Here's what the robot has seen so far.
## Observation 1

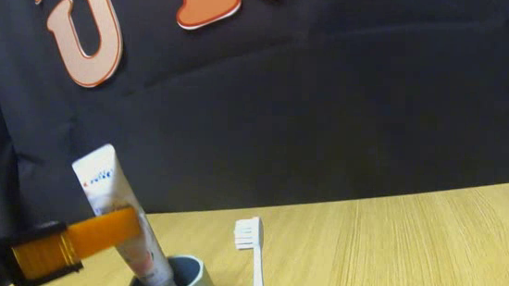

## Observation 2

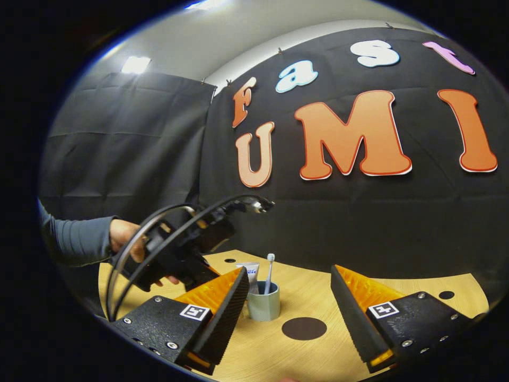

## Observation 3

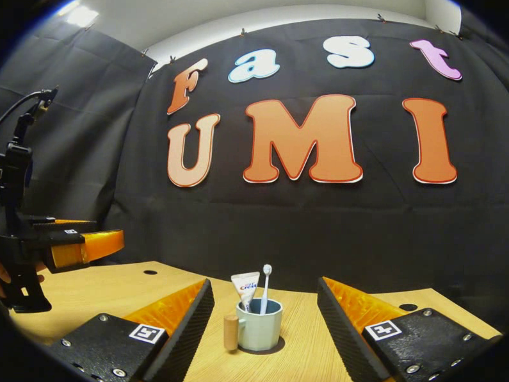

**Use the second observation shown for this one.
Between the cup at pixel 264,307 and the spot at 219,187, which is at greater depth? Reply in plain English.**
Probably the spot at 219,187.

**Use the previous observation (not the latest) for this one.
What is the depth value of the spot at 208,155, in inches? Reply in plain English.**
Roughly 43 inches from the viewpoint.

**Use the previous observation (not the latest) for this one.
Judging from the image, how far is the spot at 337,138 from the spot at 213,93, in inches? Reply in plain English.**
Estimated: 50 inches.

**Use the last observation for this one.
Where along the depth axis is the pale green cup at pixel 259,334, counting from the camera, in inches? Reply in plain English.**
I'd estimate 9 inches.

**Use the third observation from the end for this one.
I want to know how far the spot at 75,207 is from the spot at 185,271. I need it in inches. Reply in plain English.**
Around 30 inches.

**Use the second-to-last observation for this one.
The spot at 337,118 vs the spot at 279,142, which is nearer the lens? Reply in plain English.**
It's the spot at 337,118.

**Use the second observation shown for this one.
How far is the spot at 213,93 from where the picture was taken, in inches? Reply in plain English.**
48 inches, roughly.

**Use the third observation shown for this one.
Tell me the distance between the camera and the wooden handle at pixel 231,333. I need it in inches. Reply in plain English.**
Around 9 inches.

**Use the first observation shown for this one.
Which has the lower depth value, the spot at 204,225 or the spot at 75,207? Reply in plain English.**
The spot at 204,225 is nearer the lens.

